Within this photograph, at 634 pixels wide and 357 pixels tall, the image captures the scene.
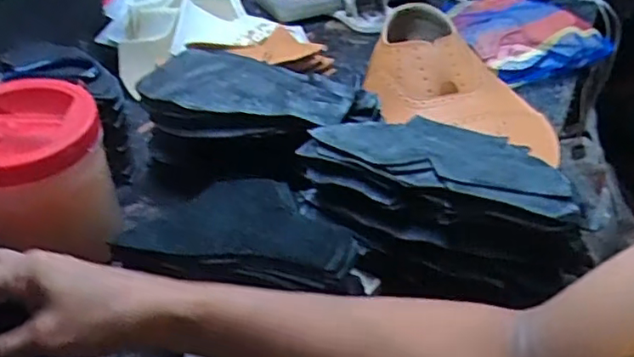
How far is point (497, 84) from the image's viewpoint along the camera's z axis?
0.715 m

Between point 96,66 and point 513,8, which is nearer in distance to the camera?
point 96,66

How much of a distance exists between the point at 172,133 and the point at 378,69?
27.9 cm

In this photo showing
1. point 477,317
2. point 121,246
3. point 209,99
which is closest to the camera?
point 477,317

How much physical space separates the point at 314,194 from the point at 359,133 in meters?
0.065

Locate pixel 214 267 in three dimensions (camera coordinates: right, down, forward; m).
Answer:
(-0.067, 0.058, 0.379)

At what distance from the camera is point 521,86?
74.2 centimetres

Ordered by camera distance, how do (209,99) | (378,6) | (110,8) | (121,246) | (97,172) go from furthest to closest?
1. (378,6)
2. (110,8)
3. (209,99)
4. (97,172)
5. (121,246)

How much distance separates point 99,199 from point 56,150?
5.8 centimetres

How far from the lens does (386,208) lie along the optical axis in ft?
1.402

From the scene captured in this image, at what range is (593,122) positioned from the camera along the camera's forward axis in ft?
4.457

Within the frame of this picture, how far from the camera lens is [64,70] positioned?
61.9 cm

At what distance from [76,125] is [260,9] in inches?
25.34

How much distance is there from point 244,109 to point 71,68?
216mm

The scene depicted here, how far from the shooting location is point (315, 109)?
538 mm

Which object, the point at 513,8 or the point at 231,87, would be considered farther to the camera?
the point at 513,8

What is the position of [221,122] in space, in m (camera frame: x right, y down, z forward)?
(-0.089, -0.052, 0.546)

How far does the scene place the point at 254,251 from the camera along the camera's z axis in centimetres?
37.8

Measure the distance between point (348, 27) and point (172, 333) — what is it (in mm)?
738

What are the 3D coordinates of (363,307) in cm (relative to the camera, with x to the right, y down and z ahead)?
(2.7, 7.6, 34.7)

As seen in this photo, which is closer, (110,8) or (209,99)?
(209,99)

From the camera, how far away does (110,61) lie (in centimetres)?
81.9

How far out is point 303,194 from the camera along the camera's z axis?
1.669 feet
